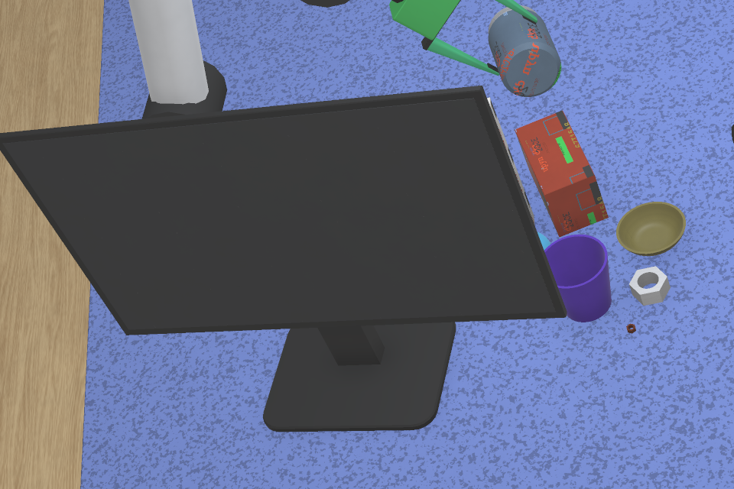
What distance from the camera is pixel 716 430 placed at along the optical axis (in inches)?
67.17

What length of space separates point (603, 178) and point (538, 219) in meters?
0.098

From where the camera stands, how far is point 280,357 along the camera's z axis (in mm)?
1988

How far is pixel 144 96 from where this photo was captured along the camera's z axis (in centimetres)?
245.0

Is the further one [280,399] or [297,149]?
[280,399]

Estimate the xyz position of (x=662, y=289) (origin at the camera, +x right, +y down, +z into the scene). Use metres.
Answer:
(0.338, 0.052, 1.841)

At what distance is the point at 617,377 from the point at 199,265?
1.599 feet

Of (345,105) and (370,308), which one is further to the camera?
(370,308)

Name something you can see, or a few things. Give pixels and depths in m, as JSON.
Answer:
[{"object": "cup", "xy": [578, 269], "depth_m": 1.885}, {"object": "nut", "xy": [653, 292], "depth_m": 1.836}]

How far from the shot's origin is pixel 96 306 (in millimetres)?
2163

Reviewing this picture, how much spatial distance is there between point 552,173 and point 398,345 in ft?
0.914

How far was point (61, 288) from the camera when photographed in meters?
3.573

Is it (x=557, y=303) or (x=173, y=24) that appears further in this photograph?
(x=173, y=24)

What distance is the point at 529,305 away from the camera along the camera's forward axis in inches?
68.89

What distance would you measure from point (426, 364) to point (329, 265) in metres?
0.199

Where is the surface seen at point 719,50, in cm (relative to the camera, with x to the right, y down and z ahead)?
(46.0, -25.3, 210.1)

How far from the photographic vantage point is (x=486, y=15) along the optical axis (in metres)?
2.310

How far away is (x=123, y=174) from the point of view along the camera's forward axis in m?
1.729
